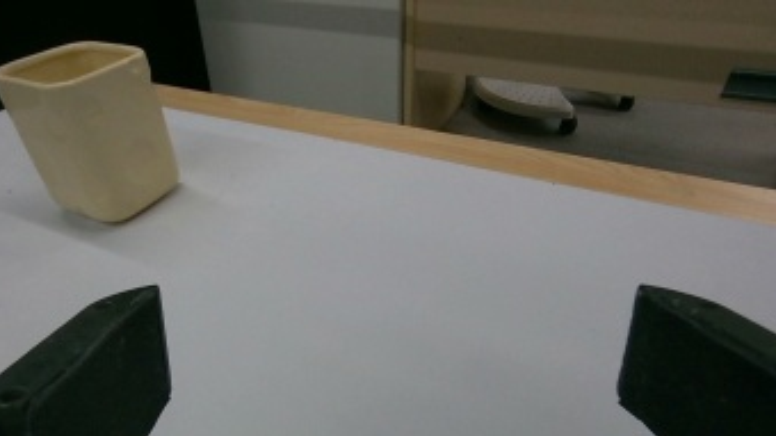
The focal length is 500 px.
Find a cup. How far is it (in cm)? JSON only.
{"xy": [87, 128], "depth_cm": 32.3}
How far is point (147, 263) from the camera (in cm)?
33.7
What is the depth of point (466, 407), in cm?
23.7
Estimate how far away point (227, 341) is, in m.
0.278
